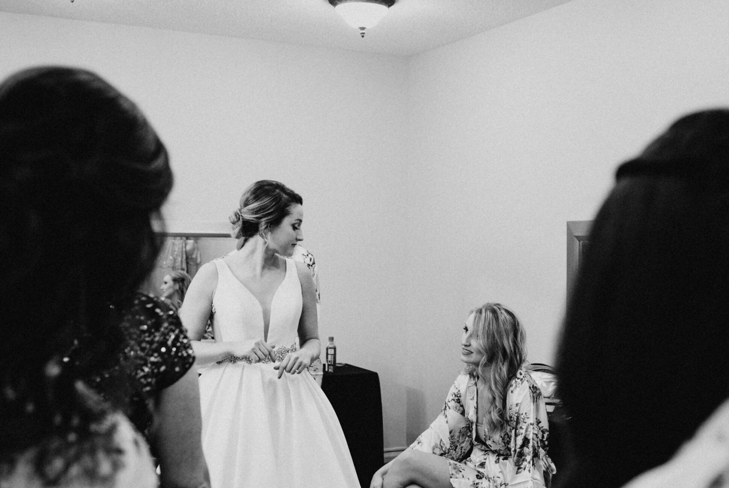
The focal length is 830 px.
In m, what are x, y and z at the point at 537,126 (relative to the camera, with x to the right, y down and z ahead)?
(0.83, -0.56, 3.93)

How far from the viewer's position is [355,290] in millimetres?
4899

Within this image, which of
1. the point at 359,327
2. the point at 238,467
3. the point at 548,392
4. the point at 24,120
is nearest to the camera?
the point at 24,120

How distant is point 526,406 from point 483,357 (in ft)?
0.78

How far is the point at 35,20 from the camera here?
4.05m

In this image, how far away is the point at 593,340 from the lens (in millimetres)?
1000

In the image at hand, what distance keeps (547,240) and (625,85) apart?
81 centimetres

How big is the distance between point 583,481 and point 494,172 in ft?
10.8

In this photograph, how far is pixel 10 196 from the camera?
1038mm

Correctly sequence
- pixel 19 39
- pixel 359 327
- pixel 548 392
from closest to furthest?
pixel 548 392 < pixel 19 39 < pixel 359 327

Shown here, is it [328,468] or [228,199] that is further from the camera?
[228,199]

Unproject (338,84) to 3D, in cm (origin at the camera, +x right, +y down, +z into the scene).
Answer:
(-15, -93, 481)

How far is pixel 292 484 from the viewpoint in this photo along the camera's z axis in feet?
8.26

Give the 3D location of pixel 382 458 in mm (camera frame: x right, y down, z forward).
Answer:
(93, 1101, 4242)

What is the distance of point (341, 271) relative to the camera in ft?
15.9

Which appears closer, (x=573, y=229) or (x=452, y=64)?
(x=573, y=229)

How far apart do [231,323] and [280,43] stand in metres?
2.37

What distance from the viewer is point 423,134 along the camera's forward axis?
488 centimetres

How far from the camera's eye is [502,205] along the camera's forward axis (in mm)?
4168

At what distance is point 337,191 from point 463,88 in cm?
95

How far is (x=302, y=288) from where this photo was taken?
2.82m

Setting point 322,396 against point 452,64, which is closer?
point 322,396

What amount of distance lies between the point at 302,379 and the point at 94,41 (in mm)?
2351
